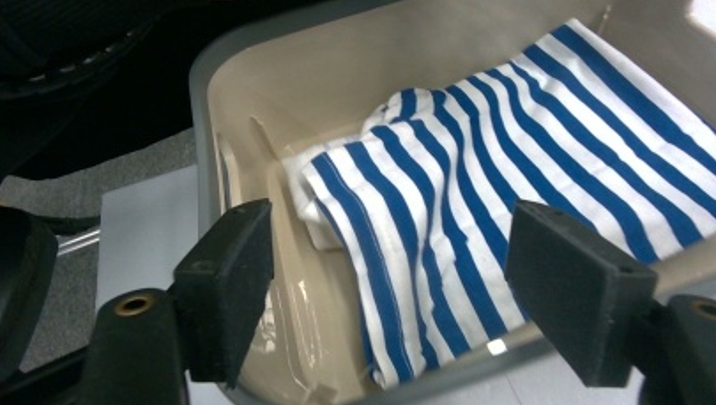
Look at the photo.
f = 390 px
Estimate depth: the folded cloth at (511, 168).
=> Approximately 21.0 centimeters
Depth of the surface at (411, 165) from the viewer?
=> Approximately 19.0 centimeters
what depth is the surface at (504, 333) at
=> Approximately 17.0 centimeters
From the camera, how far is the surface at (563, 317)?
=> Approximately 7.9 centimeters
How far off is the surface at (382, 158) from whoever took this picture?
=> Approximately 19.4 centimeters
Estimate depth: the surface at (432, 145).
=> Approximately 19.9 centimeters
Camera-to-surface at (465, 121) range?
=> Approximately 21.6 centimeters
